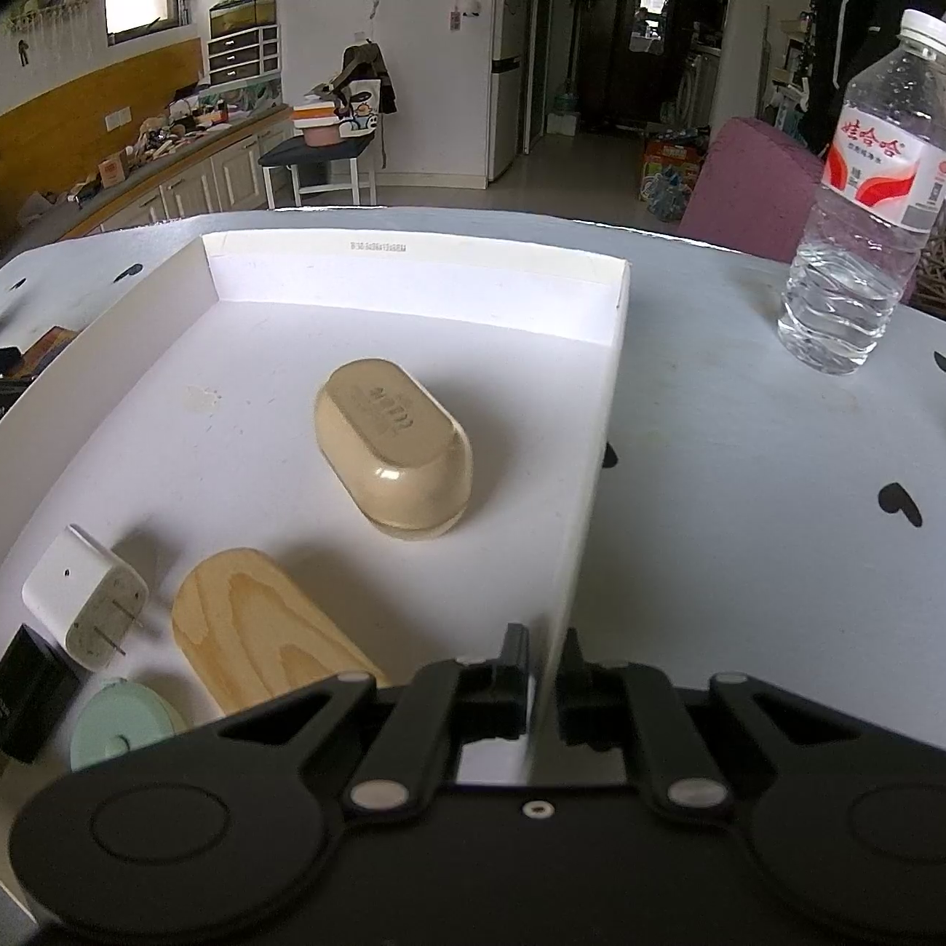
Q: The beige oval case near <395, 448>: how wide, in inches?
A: 1.6 in wide.
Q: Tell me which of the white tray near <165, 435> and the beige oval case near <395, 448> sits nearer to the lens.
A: the beige oval case
